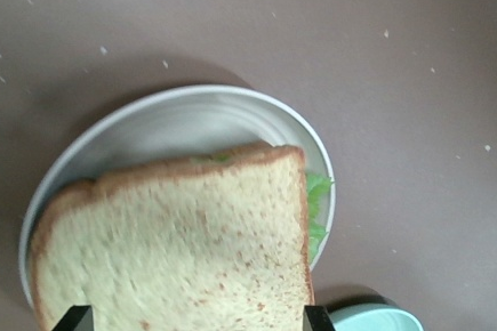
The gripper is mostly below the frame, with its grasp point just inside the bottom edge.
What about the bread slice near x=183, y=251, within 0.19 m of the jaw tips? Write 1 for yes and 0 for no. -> 1
